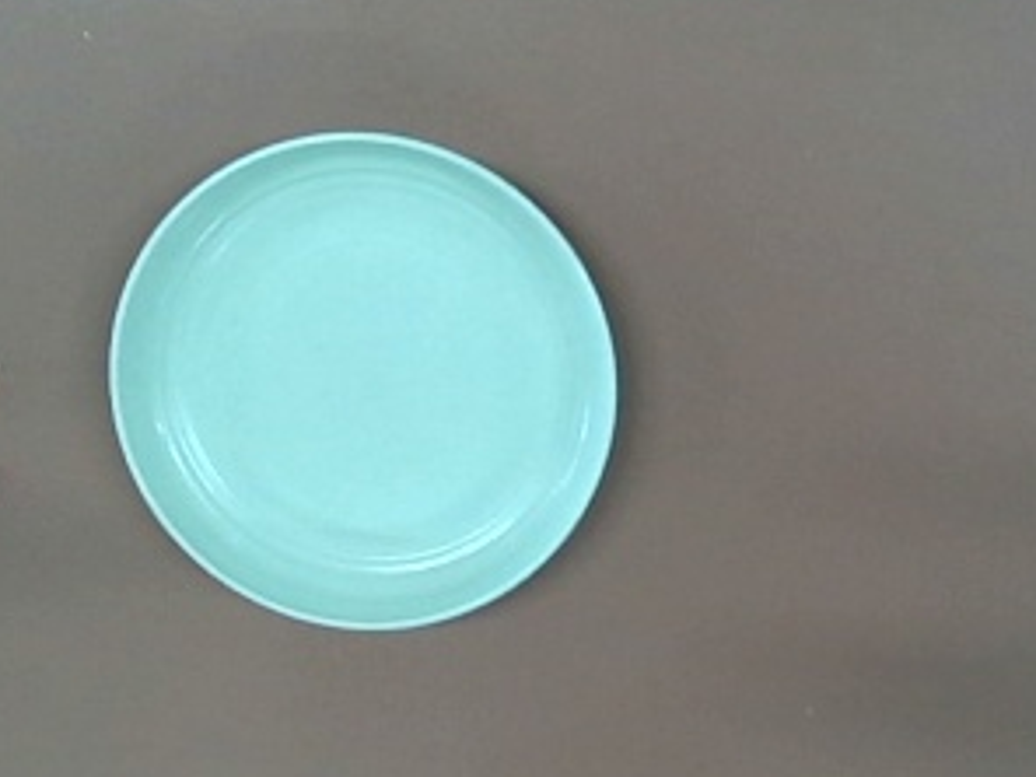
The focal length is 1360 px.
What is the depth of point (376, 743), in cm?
59.8
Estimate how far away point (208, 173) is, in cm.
53.5
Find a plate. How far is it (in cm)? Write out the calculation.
Position in the image: (358, 362)
Opposite edges: (110, 381), (614, 381)
Size in pixels = 614 − 110 = 504 px
Real size ≈ 19.8 cm
Depth = focal length × real size / size in pixels = 1360 × 19.8 / 504 = 53.4 cm
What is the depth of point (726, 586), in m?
0.575
